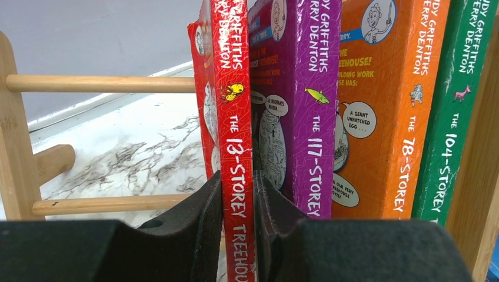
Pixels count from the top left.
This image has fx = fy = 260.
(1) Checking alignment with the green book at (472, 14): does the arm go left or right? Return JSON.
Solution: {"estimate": "right"}
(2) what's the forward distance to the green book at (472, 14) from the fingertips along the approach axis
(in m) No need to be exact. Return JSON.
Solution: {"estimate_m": 0.04}
